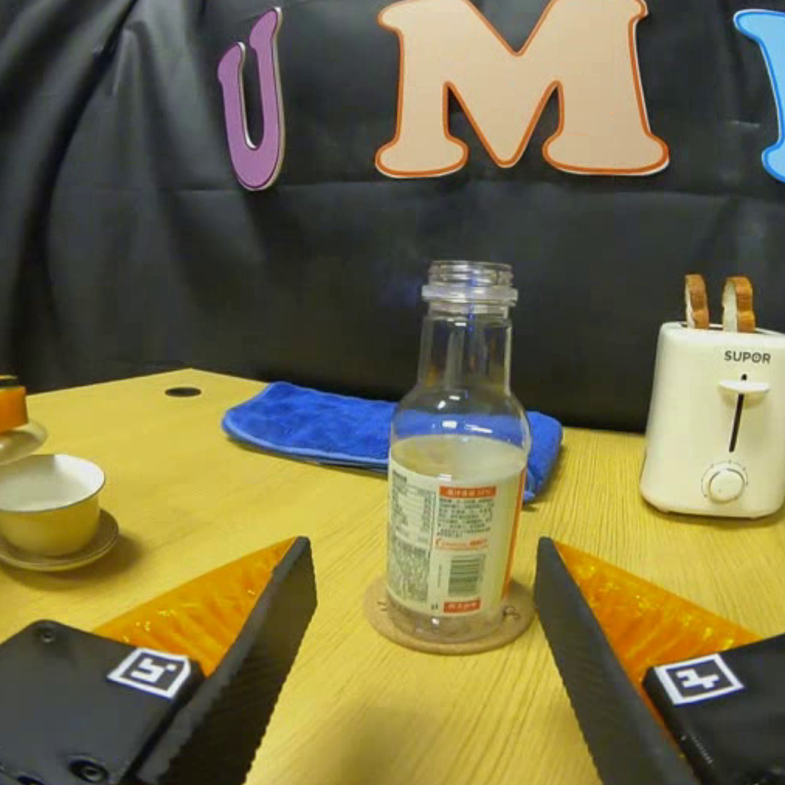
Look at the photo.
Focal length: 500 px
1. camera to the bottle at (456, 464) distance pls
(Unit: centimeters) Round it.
18
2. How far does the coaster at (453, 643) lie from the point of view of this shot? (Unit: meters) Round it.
0.19
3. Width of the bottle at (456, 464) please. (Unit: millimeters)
53
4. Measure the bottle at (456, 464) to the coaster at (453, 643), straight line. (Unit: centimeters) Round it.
11
